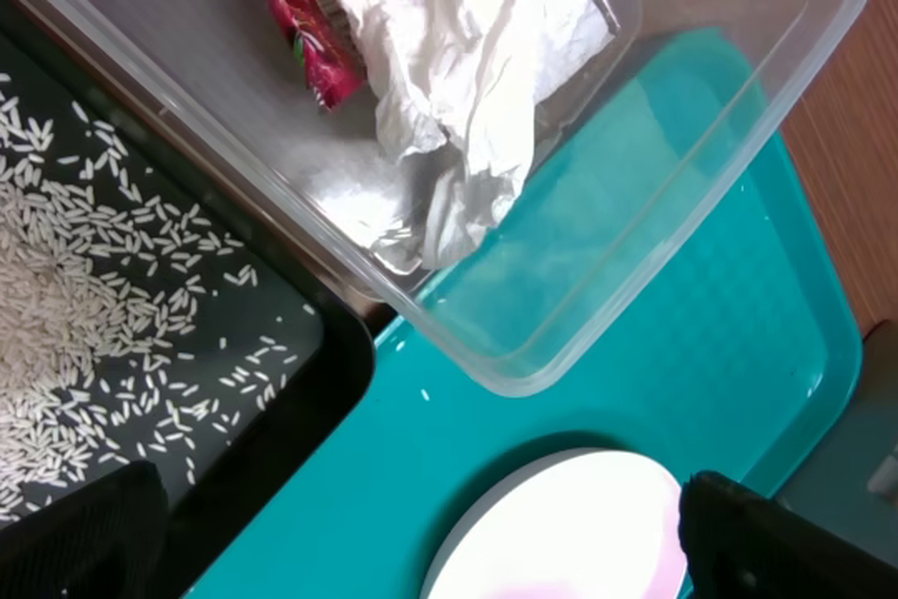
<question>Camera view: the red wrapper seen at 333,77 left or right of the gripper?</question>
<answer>The red wrapper seen at 333,77? left.</answer>
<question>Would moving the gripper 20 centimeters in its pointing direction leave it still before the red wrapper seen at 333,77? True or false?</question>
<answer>false</answer>
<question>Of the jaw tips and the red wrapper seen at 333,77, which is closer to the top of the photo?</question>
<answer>The red wrapper seen at 333,77 is nearer the top of the photo than the jaw tips.</answer>
